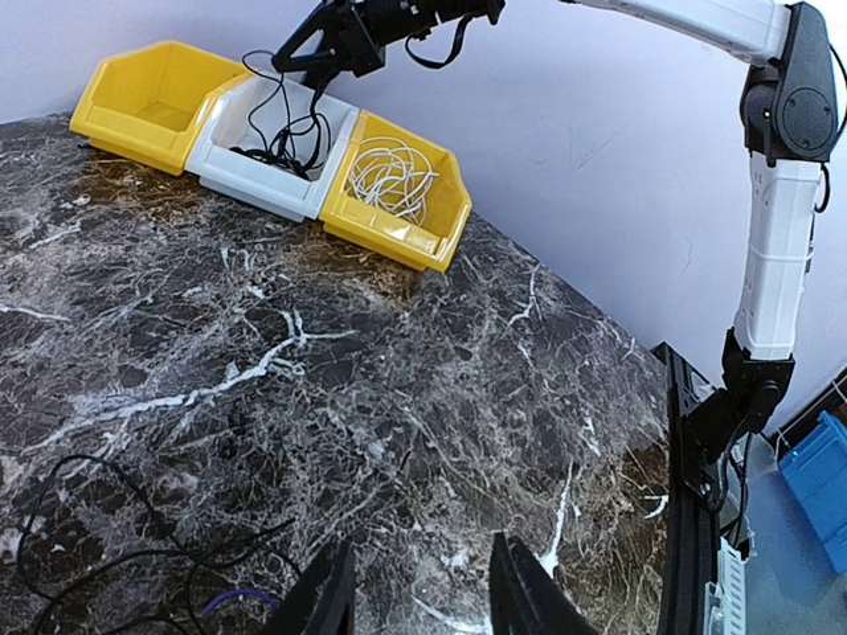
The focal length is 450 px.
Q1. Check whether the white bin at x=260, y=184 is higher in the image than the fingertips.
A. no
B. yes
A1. B

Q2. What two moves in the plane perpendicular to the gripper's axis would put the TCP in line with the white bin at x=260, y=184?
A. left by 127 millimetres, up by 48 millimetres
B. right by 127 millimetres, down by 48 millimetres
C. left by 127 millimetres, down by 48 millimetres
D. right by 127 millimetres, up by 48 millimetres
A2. A

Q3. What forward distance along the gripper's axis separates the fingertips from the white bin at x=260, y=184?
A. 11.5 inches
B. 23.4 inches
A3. A

